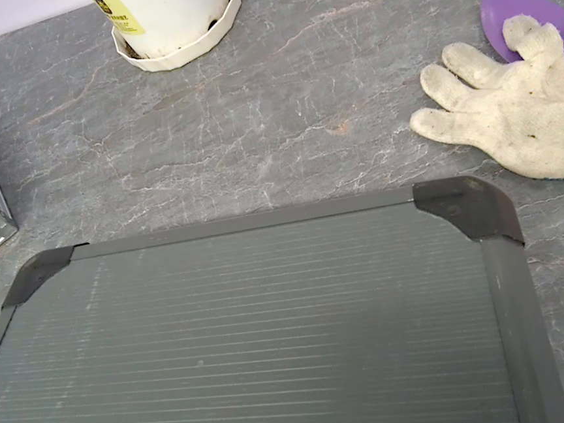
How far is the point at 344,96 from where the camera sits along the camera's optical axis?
42.7cm

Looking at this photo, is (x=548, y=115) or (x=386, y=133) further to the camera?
(x=386, y=133)

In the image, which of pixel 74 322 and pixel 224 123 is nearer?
pixel 74 322

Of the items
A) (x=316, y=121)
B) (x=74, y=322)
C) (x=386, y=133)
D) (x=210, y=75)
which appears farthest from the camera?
(x=210, y=75)

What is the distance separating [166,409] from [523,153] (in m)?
0.29

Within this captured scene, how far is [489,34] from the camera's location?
1.290ft

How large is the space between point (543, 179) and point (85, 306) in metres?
0.34

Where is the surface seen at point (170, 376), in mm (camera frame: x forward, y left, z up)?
(224, 57, -80)

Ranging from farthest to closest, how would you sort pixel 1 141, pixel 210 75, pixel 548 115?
pixel 1 141, pixel 210 75, pixel 548 115

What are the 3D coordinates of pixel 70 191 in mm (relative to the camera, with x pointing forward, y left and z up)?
(489, 224, 18)

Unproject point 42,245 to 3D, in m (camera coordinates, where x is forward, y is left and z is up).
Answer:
(0.463, 0.243, -0.034)

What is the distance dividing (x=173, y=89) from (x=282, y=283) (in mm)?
339

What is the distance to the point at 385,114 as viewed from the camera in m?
0.40

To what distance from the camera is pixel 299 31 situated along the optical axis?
494 mm

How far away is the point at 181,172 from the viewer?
447 millimetres

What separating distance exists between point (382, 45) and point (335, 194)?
0.536ft

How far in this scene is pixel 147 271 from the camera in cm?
29.1

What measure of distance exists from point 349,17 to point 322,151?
16.0cm

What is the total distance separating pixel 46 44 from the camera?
25.90 inches

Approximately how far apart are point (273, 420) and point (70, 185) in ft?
1.28

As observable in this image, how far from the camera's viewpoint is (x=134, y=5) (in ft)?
1.55

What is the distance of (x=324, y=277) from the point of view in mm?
247

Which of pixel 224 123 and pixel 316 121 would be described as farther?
pixel 224 123
